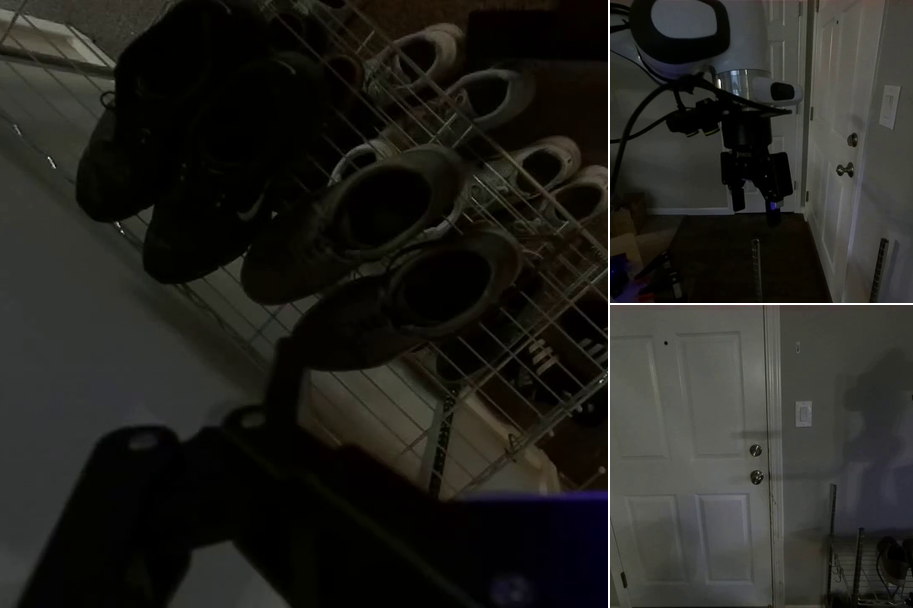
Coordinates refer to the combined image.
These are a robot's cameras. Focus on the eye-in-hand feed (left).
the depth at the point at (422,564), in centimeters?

Approximately 7.3 centimeters

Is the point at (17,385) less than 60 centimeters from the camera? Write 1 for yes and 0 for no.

1

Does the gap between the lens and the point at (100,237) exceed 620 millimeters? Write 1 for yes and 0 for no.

0

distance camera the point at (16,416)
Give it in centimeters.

Approximately 28.1 centimeters

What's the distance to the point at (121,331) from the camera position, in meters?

Approximately 0.365 meters

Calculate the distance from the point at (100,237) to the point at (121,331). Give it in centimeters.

Approximately 8.8 centimeters

